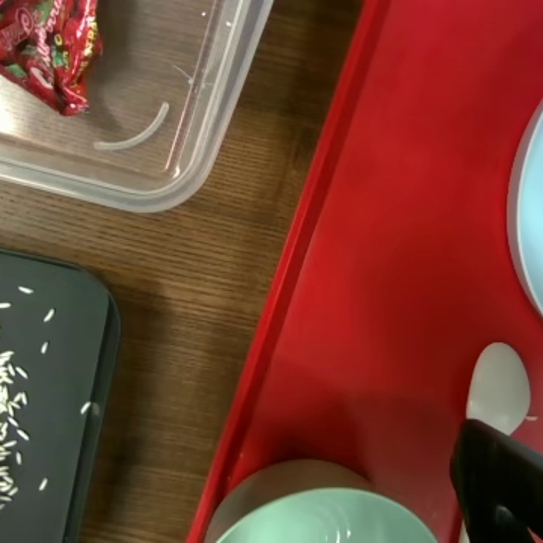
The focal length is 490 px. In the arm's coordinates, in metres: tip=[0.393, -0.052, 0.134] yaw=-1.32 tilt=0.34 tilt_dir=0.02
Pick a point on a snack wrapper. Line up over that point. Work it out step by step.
Snack wrapper: at (32, 30)
Spot straight below the gripper: (193, 304)
Error right in the image ≈ -0.061 m
Error up in the image ≈ 0.113 m
Image right, in the arm's axes = (cos(yaw), sin(yaw)) = (cos(-1.32), sin(-1.32)) = (0.248, -0.969)
Image up, in the arm's axes = (-sin(yaw), cos(yaw)) = (0.969, 0.248)
Move = error right × image right + error up × image up = -0.061 × (0.248, -0.969) + 0.113 × (0.969, 0.248) = (0.094, 0.087) m
Target = tip + move = (0.393, -0.052) + (0.094, 0.087) = (0.487, 0.035) m
Length of the move = √(0.094² + 0.087²) = 0.128 m
Lined up already (within 0.02 m)? 0.128 ≥ 0.02, so no
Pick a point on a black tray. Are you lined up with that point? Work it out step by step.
Black tray: at (65, 383)
Spot straight below the gripper: (193, 304)
Error right in the image ≈ -0.062 m
Error up in the image ≈ -0.037 m
Image right, in the arm's axes = (cos(yaw), sin(yaw)) = (cos(-1.32), sin(-1.32)) = (0.248, -0.969)
Image up, in the arm's axes = (-sin(yaw), cos(yaw)) = (0.969, 0.248)
Move = error right × image right + error up × image up = -0.062 × (0.248, -0.969) + (-0.037) × (0.969, 0.248) = (-0.051, 0.051) m
Target = tip + move = (0.393, -0.052) + (-0.051, 0.051) = (0.342, -0.001) m
Length of the move = √((-0.051)² + 0.051²) = 0.072 m
Lined up (within 0.02 m)? 0.072 ≥ 0.02, so no
